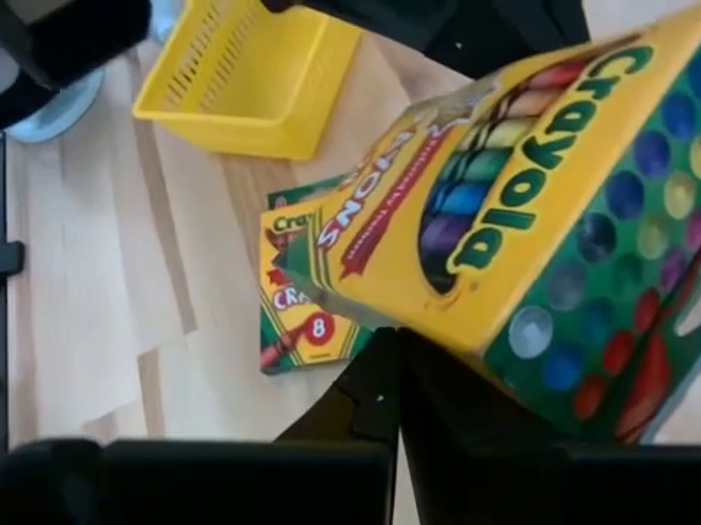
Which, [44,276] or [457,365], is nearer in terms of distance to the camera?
[457,365]

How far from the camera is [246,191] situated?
0.317 metres

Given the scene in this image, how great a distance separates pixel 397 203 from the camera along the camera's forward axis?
11.1cm

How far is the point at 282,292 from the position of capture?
0.270m

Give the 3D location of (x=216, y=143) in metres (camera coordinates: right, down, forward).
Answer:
(-0.090, -0.080, 0.320)

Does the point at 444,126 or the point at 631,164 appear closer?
the point at 631,164

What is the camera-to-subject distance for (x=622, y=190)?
78mm

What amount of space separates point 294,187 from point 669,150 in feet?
0.807

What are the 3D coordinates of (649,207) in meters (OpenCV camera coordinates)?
(0.051, -0.009, 0.080)

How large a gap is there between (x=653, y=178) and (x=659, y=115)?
0.011 metres

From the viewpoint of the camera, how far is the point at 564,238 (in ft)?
0.247

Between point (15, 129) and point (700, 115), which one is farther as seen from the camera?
point (15, 129)

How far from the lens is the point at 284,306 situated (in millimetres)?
266

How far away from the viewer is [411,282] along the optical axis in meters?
0.092

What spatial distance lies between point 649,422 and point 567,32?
11.0cm

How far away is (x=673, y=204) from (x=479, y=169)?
3.4cm

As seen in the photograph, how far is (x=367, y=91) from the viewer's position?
0.322 m
